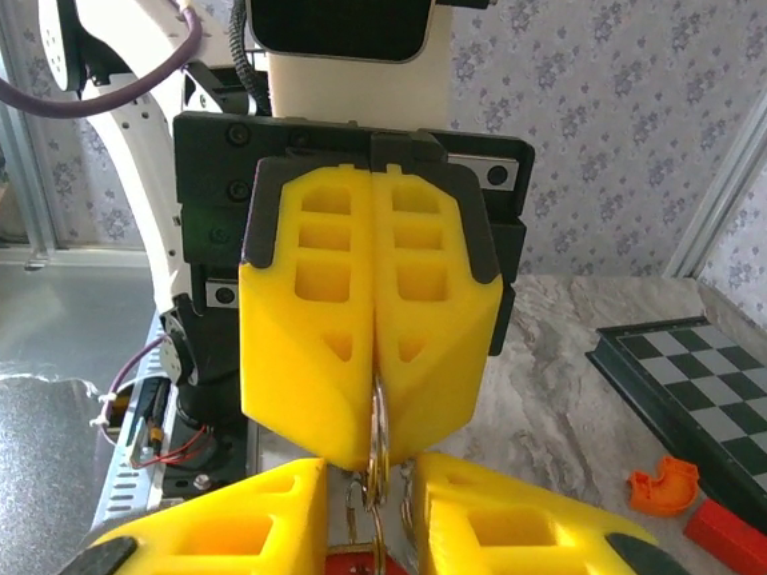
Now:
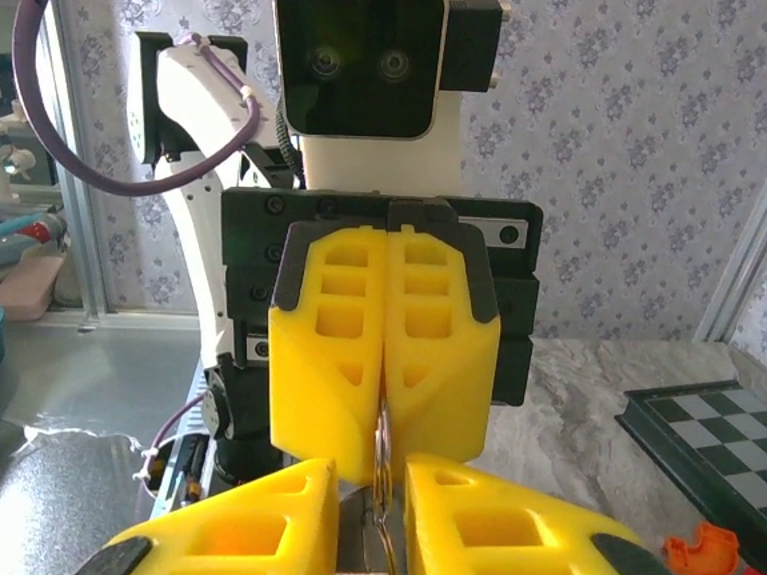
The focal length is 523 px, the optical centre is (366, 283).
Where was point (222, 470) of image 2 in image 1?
[185, 415]
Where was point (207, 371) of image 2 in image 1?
[163, 316]
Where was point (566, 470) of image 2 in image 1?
[536, 407]
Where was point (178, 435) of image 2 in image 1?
[137, 379]
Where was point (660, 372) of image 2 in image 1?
[631, 308]
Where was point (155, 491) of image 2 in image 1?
[114, 437]
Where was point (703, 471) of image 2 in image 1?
[669, 407]
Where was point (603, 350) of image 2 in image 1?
[576, 286]
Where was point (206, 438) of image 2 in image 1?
[167, 381]
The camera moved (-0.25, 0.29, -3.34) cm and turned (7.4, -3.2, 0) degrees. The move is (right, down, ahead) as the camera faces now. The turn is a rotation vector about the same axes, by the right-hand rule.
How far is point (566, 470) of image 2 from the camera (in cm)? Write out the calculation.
In image 1: (536, 407)
Lens distortion: small
Without the rotation = (536, 407) rotated by (-7.4, 3.2, 0) degrees = (577, 484)
Disparity in y = 484 - 470 = 14 px
Pixels from centre = 484 - 283 = 201 px
Depth = (focal length * move down - pixels from centre * move ahead) / disparity = (523 * 0.29 - 201 * (-3.34)) / 14 = (151.67 - (-671.34)) / 14 = 823.01 / 14 = 58.8 cm
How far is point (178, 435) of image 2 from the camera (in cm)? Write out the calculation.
In image 1: (137, 379)
Lens distortion: small
Without the rotation = (137, 379) rotated by (-7.4, 3.2, 0) degrees = (164, 448)
Disparity in x = 164 - 178 = -14 px
Pixels from centre = 164 - 366 = -202 px
Depth = (focal length * move right - pixels from centre * move ahead) / disparity = (523 * (-0.25) - (-202) * (-3.34)) / (-14) = (-130.75 - 674.68) / (-14) = -805.43 / (-14) = 57.5 cm
